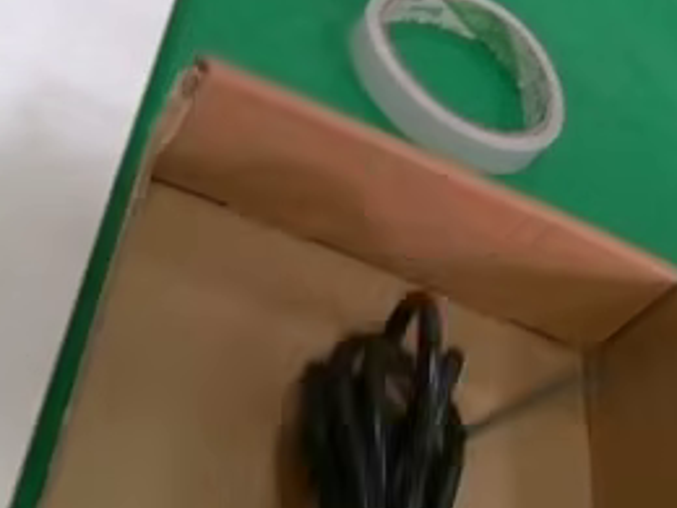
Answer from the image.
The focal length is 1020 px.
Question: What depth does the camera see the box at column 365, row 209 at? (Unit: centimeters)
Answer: About 32.2 cm.

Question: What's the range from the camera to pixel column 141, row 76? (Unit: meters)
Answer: About 0.339 m.

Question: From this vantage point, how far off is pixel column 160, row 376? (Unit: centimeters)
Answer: About 27.9 cm.

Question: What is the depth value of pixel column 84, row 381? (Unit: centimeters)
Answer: About 26.0 cm.

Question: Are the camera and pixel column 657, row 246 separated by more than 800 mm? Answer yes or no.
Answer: No.

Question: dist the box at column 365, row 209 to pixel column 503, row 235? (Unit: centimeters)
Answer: About 4.5 cm.

